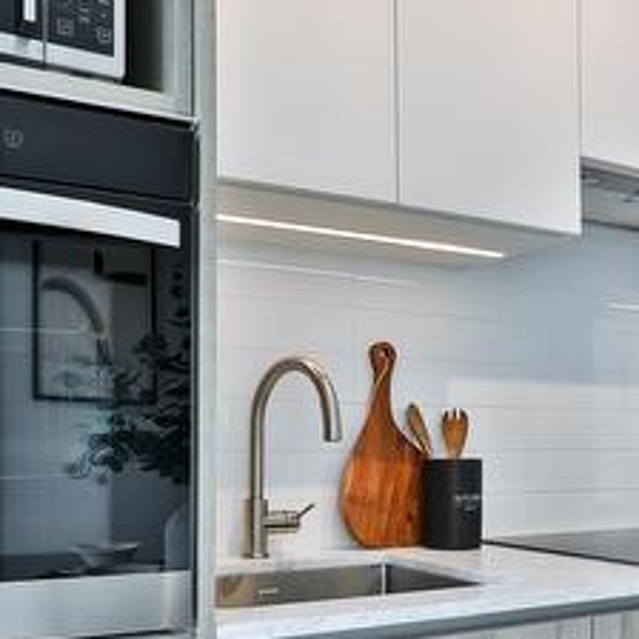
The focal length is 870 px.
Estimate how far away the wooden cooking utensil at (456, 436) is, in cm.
201.4
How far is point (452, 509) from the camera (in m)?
1.868
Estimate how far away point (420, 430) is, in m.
2.002
